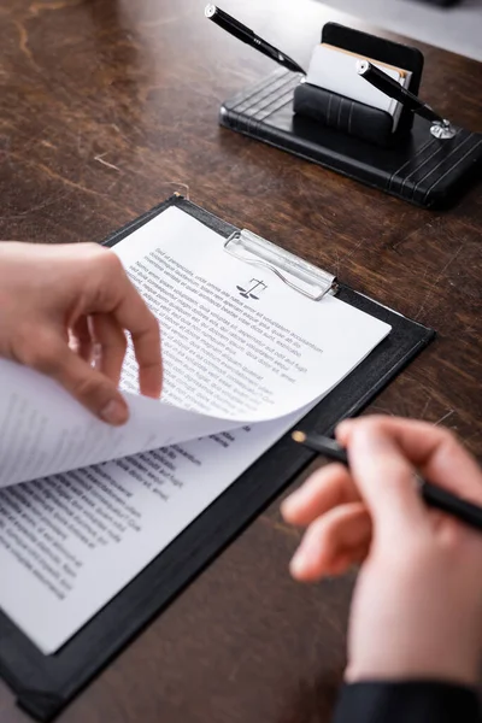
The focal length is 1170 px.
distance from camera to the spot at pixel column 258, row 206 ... 104.3 centimetres
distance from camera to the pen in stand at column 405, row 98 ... 103.7 centimetres
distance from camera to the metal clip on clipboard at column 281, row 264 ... 97.0 centimetres
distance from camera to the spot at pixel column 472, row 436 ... 86.0 centimetres
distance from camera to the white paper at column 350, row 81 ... 106.8 centimetres
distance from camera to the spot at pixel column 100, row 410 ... 80.2 centimetres
